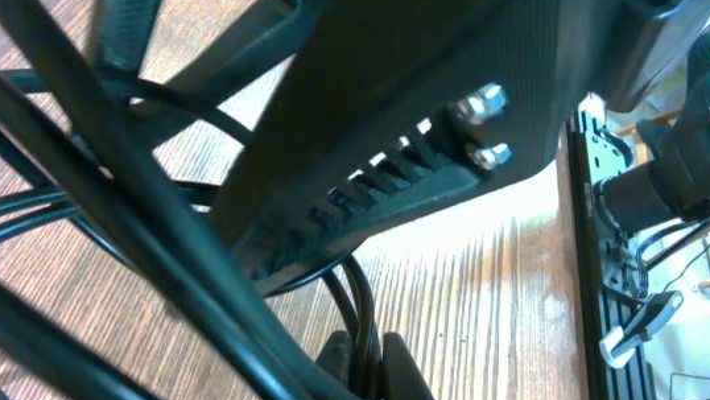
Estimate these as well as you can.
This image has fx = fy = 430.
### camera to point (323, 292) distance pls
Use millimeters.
295 millimeters

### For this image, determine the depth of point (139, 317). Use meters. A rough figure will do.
0.24 meters

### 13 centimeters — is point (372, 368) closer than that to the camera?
yes

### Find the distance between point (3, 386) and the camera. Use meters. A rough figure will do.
0.21 meters

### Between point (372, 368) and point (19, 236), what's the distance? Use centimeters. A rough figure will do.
24 centimeters

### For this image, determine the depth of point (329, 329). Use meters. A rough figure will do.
0.29 meters

